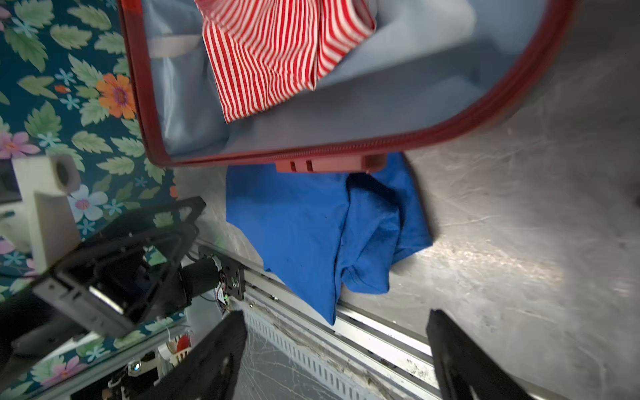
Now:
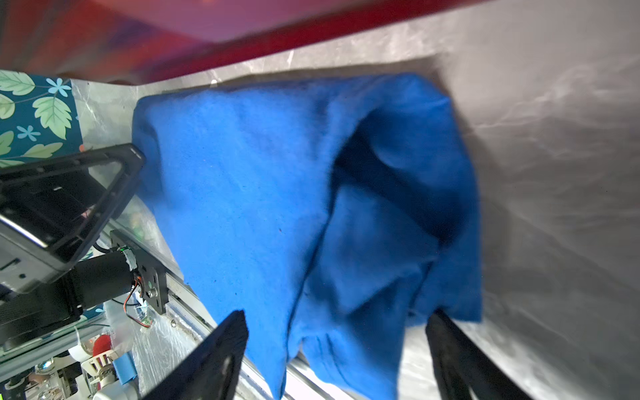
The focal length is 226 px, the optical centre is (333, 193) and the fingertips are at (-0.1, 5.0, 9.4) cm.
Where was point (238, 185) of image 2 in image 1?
[300, 198]
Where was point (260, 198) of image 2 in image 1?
[313, 203]
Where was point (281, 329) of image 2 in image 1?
[330, 270]
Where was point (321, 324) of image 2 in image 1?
[350, 258]
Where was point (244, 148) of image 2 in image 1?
[303, 180]
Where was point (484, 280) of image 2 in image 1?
[429, 225]
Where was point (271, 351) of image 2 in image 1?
[325, 288]
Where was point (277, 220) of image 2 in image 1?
[323, 212]
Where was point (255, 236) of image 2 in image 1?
[315, 225]
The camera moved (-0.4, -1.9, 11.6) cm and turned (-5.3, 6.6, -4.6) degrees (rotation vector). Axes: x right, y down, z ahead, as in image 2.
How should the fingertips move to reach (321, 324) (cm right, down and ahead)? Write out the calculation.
Match in image 1: (350, 258)
Lens distortion: small
Without the rotation = (350, 258) rotated by (5.3, -6.6, 4.6) degrees = (320, 236)
Parallax in y = 236 - 324 = -88 px
Pixels from centre = 236 - 193 = 43 px
Depth = (focal length * move down - pixels from centre * move ahead) / parallax = (226 * (-1.9) - 43 * 11.6) / (-88) = (-429.4 - 498.8) / (-88) = -928.2 / (-88) = 10.5 cm
Right of the camera ~ -0.6 cm
Down from the camera ~ 5.7 cm
Offset = (right, down, depth) - fingertips = (-0.6, 5.7, 10.5) - (-0.1, 5.0, 9.4) = (-0.5, 0.7, 1.1) cm
Between the fingers? maybe
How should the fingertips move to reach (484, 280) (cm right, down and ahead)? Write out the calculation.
Match in image 1: (429, 225)
Lens distortion: small
Without the rotation = (429, 225) rotated by (5.3, -6.6, 4.6) degrees = (397, 209)
Parallax in x = 397 - 484 = -87 px
Pixels from centre = 397 - 333 = 64 px
Depth = (focal length * move right - pixels from centre * move ahead) / parallax = (226 * (-0.4) - 64 * 11.6) / (-87) = (-90.4 - 742.4) / (-87) = -832.8 / (-87) = 9.6 cm
Right of the camera ~ 6.4 cm
Down from the camera ~ 3.5 cm
Offset = (right, down, depth) - fingertips = (6.4, 3.5, 9.6) - (-0.1, 5.0, 9.4) = (6.5, -1.5, 0.2) cm
Between the fingers? no
